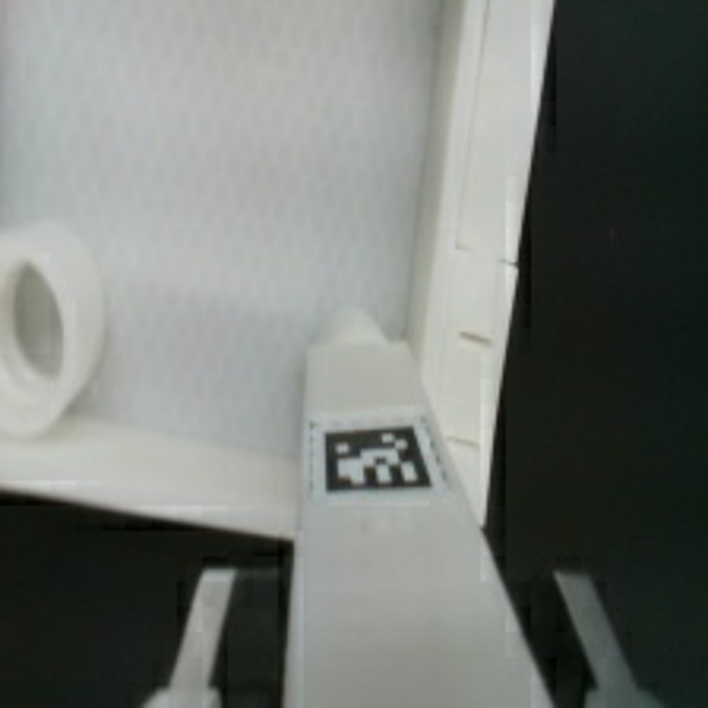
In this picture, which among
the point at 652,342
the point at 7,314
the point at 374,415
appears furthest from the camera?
the point at 652,342

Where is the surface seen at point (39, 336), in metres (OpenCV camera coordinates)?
(-0.106, -0.002, 0.166)

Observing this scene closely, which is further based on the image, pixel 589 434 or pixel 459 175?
pixel 589 434

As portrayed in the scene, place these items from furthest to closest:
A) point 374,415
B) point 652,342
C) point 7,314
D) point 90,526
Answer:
point 652,342, point 90,526, point 7,314, point 374,415

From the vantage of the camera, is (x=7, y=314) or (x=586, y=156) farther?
(x=586, y=156)

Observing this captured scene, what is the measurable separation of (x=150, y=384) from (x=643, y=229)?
0.628 ft

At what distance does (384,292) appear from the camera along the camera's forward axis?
7.32 inches

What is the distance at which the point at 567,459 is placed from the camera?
20.6 centimetres

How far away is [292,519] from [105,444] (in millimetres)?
63

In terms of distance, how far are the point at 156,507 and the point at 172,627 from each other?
49 millimetres

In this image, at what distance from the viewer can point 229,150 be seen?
17.2 cm

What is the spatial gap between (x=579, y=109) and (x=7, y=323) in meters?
0.203

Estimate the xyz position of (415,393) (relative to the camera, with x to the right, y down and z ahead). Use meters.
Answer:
(0.013, 0.006, 0.116)

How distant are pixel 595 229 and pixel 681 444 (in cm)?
6.8

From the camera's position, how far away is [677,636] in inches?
8.86

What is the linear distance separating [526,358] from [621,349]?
0.134 feet

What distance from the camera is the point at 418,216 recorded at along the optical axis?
0.184 meters

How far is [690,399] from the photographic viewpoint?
0.212m

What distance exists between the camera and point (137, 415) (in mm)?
177

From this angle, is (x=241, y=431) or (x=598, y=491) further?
(x=598, y=491)

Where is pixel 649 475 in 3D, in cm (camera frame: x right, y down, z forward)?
(12.3, 3.0, 21.3)

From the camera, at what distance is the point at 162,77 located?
166 mm

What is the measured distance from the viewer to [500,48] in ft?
0.512
